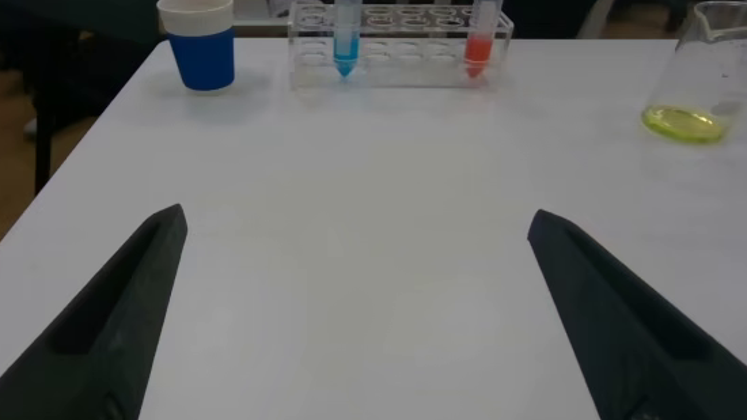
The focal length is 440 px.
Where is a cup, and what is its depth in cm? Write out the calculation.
Pixel: (208, 41)
Opposite edges: (172, 43), (233, 42)
Span in pixels = sqrt((233 - 172)^2 + (43 - 42)^2) = 61 px
Physical span ≈ 6.3 cm
Distance from the camera = focal length * physical span / span in pixels = 440 * 6.3 / 61 = 45.4 cm
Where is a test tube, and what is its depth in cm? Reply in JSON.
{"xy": [347, 22], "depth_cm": 45.7}
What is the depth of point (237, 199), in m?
0.36
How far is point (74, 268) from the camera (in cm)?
30.4
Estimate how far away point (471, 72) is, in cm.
49.8
